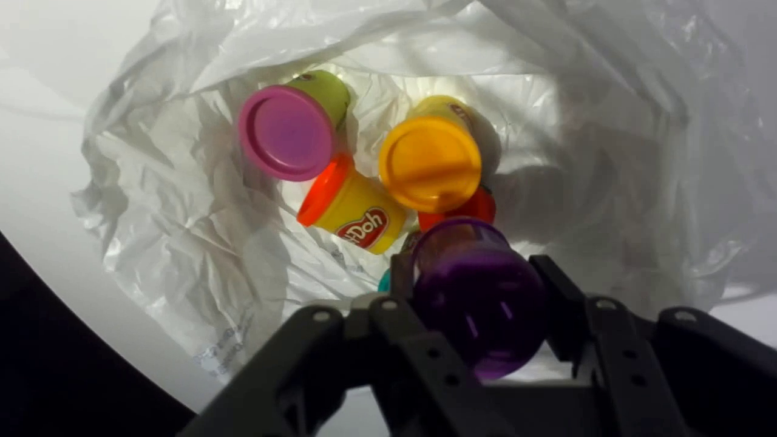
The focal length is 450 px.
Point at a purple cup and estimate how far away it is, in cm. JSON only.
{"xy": [478, 289], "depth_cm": 13.9}
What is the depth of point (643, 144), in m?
0.238
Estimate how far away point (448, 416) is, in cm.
7.5
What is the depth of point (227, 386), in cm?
9.2
